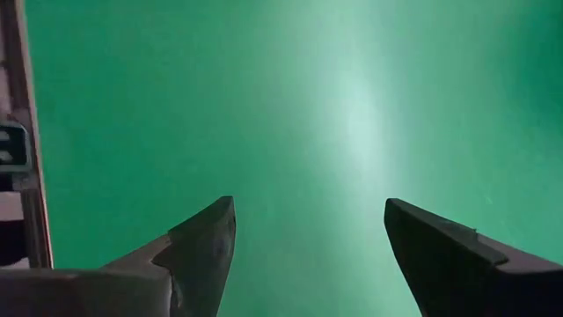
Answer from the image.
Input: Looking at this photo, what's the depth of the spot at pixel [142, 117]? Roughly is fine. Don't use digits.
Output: twenty-eight centimetres
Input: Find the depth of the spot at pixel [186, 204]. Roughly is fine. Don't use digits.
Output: twenty-eight centimetres
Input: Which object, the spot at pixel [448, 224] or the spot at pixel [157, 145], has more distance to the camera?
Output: the spot at pixel [157, 145]
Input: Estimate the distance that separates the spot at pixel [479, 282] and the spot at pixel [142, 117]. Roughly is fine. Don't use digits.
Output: thirty centimetres
